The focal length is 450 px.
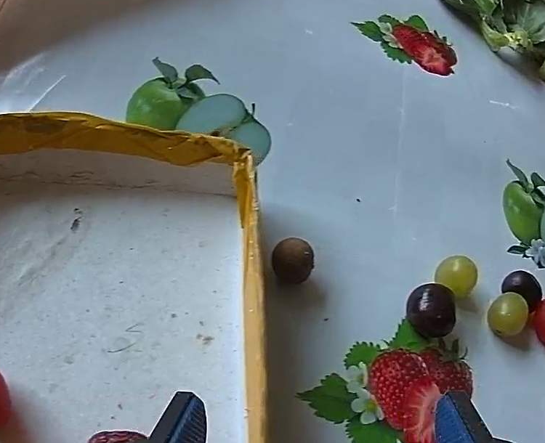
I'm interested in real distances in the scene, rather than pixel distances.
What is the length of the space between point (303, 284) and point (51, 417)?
138 mm

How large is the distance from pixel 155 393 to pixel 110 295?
0.168 ft

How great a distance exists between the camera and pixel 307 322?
21.2cm

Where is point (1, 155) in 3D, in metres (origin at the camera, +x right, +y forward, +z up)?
(-0.145, 0.206, 0.040)

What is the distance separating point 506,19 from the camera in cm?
37.4

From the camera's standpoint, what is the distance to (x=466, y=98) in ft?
1.04

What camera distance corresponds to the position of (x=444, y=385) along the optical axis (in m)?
0.21

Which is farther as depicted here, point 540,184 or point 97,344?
point 540,184

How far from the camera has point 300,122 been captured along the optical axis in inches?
10.75

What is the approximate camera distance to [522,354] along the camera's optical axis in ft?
0.74

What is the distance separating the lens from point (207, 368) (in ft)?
0.61

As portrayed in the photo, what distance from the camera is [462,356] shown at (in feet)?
0.71

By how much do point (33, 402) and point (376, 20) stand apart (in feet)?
1.12

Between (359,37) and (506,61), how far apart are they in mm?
165

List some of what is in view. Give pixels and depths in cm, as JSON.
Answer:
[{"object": "yellow-rimmed tray", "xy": [255, 271], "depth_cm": 17.7}, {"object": "brown round fruit", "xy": [293, 259], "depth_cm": 21.0}]

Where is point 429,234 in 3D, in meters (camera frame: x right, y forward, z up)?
(0.094, 0.256, -0.006)

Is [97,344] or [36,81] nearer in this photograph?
[97,344]

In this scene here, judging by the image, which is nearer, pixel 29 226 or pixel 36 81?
pixel 29 226
